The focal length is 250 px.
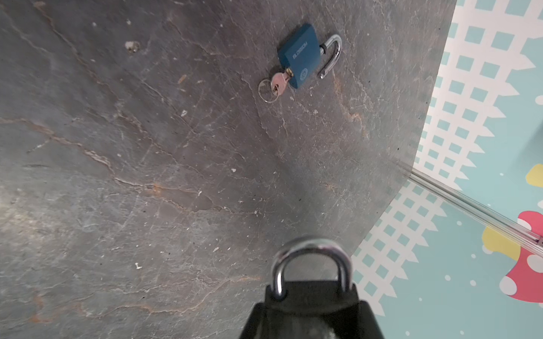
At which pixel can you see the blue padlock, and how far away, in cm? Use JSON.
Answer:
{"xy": [299, 56], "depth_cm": 20.9}

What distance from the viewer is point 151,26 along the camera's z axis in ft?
0.49

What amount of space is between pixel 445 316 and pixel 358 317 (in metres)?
0.77

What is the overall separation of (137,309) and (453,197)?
88.3cm

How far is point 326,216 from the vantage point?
449 millimetres

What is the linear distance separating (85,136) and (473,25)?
629 millimetres

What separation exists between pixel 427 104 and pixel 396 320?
0.55 metres

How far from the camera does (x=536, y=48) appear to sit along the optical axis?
0.40 metres

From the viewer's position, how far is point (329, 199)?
42.0cm

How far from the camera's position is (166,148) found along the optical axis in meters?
0.19

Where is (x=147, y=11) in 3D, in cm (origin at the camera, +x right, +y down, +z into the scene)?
(-6.4, -7.8, 14.5)

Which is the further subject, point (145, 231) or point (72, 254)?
point (145, 231)

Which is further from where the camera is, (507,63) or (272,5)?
(507,63)

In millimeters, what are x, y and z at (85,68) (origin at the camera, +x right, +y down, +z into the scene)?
(-90, -47, 141)

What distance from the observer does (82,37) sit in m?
0.14

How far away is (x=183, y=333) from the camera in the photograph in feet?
1.00

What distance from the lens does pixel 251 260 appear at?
33.5cm

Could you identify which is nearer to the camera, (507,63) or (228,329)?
(228,329)
